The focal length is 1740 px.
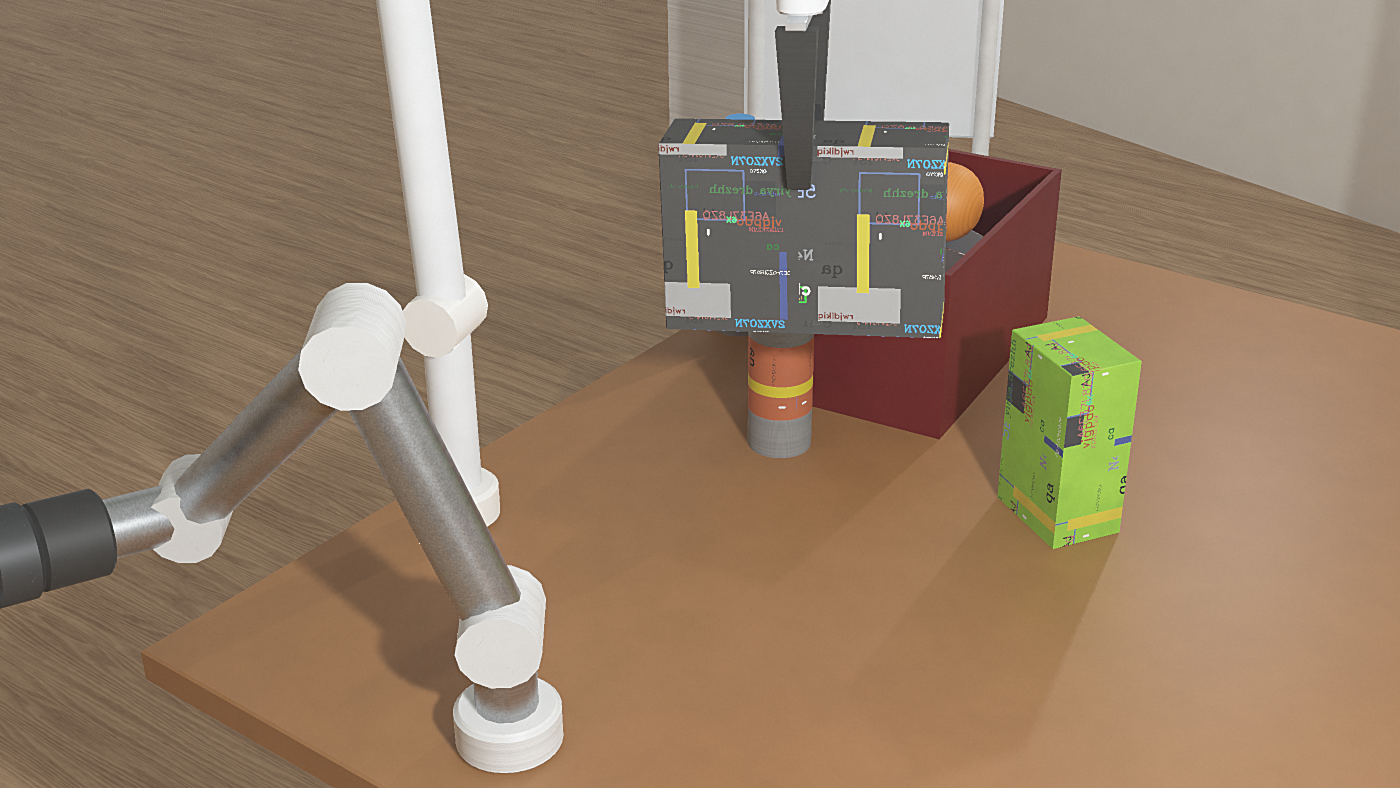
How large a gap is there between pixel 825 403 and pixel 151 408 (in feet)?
6.387

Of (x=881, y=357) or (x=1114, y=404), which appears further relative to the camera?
(x=881, y=357)

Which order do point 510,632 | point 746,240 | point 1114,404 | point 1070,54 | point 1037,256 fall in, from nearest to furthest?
point 510,632 → point 746,240 → point 1114,404 → point 1037,256 → point 1070,54

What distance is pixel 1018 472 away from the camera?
150.6 cm

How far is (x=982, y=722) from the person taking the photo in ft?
4.190

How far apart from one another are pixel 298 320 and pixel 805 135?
2.546m

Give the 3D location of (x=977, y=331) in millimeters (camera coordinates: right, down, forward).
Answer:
(267, -60, 1668)

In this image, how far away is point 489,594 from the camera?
1.175 m

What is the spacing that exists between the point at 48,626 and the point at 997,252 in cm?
169.3

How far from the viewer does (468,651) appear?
118.2 centimetres

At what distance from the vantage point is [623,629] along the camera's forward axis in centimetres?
138.1

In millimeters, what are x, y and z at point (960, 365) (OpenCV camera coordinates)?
(247, -27, 1646)

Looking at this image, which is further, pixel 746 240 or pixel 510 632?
pixel 746 240

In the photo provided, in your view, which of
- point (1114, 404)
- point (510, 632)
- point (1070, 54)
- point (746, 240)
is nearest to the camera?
point (510, 632)

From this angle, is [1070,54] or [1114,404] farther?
[1070,54]

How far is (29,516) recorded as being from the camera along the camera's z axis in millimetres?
1242

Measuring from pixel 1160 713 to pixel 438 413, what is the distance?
2.058ft

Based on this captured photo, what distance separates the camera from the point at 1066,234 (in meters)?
3.955

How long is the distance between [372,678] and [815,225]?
1.582ft

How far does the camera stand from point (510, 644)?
1.181 metres

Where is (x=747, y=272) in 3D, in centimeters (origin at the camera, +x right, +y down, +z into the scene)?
(3.5, -8.9, 127.0)

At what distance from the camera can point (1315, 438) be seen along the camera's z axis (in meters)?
1.640

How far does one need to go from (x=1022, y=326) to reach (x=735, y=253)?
61.6 centimetres
